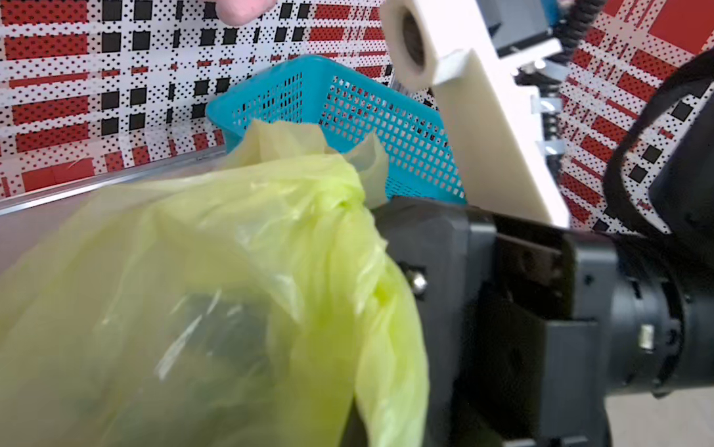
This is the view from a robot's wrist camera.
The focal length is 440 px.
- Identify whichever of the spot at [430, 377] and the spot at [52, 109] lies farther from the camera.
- the spot at [52, 109]
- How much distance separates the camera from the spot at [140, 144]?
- 57.1 cm
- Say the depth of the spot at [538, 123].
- 15.0 cm
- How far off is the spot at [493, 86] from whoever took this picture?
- 13.3 cm
